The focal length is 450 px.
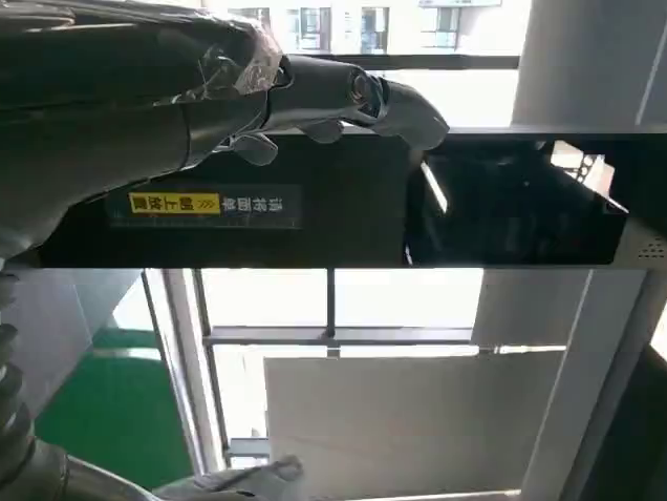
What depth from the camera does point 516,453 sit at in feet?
10.826

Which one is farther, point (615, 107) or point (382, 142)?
point (615, 107)

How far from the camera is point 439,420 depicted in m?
3.184

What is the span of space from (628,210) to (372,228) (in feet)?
0.894

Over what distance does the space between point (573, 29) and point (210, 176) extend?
2269 mm

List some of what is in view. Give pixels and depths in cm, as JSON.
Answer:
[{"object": "black post", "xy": [348, 204], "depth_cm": 46.2}]

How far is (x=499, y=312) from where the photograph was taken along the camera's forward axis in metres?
2.720

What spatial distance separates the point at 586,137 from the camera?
0.453 m

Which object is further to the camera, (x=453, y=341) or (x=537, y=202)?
(x=453, y=341)

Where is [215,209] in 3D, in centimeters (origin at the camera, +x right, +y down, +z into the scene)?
(-12.4, -4.3, 46.9)

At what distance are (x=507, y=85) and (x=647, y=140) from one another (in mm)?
2422

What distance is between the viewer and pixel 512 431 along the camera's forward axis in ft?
10.485

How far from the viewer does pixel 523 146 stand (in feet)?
1.489

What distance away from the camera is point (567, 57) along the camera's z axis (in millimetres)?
2154

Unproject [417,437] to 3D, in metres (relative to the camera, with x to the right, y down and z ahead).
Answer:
(0.613, 1.363, 3.264)

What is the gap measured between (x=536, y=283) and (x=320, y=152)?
2.489m

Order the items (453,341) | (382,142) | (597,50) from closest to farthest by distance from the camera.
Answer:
(382,142), (597,50), (453,341)

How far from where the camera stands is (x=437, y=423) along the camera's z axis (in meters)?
3.199
